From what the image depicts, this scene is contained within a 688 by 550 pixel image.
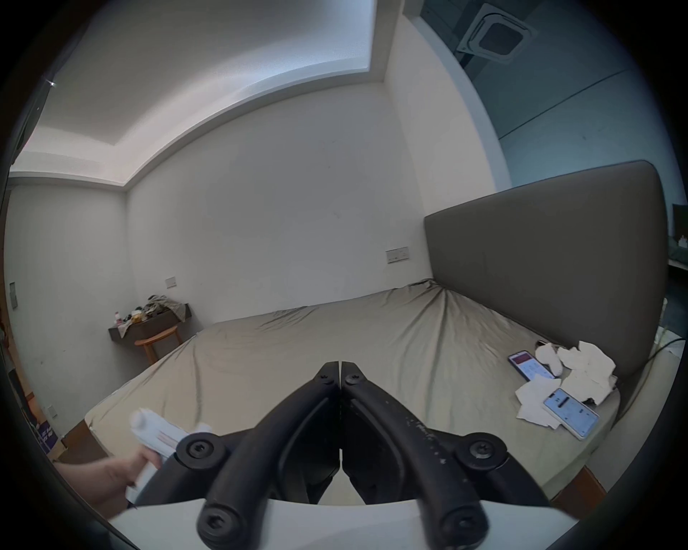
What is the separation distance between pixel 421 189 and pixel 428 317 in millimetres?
1039

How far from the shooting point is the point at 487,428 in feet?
0.913

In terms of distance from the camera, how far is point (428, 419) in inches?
14.61

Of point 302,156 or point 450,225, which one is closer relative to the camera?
point 450,225

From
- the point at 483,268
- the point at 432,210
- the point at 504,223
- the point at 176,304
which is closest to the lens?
the point at 504,223

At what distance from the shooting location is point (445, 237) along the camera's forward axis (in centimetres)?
112.7

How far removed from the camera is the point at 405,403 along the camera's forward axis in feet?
1.460

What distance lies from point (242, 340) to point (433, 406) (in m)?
1.111

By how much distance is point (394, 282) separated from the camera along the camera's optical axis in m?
1.577

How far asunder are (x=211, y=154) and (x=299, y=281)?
1492mm

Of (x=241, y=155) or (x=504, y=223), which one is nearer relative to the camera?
(x=504, y=223)

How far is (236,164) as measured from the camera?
1.441 meters

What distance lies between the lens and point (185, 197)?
1.477 meters

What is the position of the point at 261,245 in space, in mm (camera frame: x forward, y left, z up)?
(1545, 665, 246)

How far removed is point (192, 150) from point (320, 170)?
139.8 cm

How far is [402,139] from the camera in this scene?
1397 mm

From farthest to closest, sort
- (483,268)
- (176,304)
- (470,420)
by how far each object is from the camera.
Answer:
(176,304)
(483,268)
(470,420)

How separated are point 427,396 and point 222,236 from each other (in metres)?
1.794

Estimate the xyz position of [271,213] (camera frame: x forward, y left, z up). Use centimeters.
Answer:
(150.6, 58.2, 49.4)

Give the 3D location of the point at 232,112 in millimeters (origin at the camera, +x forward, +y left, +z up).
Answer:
(1268, 1023, 1490)

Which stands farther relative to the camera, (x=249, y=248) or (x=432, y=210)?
(x=249, y=248)

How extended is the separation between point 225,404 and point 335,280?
1175 millimetres

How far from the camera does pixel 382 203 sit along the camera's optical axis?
1.485m
